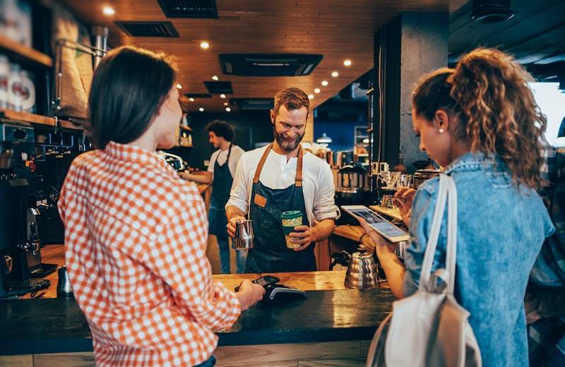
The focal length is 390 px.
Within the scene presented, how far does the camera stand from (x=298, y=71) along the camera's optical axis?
16.7 feet

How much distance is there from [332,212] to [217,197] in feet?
8.86

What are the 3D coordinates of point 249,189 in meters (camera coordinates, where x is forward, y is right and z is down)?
(2.52, -0.21, 0.04)

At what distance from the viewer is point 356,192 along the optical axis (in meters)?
3.75

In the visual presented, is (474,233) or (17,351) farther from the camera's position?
(17,351)

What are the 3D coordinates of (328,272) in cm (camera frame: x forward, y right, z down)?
(207, 24, 48)

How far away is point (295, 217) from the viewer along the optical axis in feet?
6.09

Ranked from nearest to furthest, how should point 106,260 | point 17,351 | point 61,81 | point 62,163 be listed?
point 106,260, point 17,351, point 61,81, point 62,163

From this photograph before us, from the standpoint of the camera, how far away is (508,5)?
3203mm

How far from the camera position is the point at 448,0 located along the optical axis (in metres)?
3.31

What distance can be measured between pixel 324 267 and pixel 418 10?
2.65 metres

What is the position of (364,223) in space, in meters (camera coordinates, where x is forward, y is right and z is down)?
(1.40, 0.29, 0.14)

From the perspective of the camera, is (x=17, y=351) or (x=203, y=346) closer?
(x=203, y=346)

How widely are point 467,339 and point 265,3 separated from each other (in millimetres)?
3144

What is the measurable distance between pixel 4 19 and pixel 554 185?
164 cm

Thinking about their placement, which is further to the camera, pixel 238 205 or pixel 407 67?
pixel 407 67

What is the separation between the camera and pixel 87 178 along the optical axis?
89cm

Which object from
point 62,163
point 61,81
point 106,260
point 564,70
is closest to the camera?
point 106,260

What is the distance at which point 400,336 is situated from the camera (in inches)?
37.4

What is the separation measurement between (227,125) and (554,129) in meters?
3.81

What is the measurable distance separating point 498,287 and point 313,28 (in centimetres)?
355

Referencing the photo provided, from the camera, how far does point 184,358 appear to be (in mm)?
889

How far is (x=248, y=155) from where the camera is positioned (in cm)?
257
